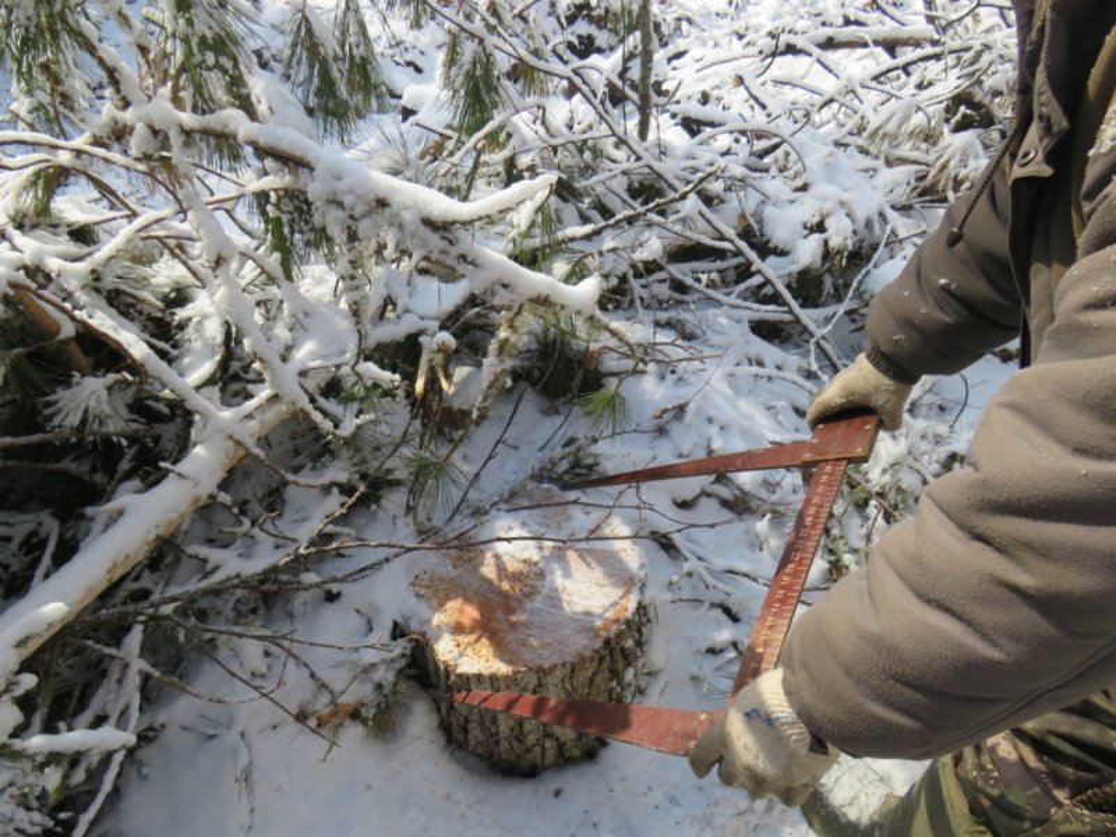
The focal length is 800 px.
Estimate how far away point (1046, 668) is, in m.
0.586
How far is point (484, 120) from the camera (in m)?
1.472
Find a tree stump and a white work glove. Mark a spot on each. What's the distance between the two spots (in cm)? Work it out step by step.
Tree stump: pixel (533, 627), depth ~ 115.1 cm
White work glove: pixel (763, 745), depth ~ 74.7 cm
Difference across the image ~ 22.8 cm
Depth difference = 115.1 - 74.7 = 40.4 cm
Total distance = sqrt(difference across the image**2 + depth difference**2) = sqrt(22.8**2 + 40.4**2) = 46.4 cm
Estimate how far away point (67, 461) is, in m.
1.170
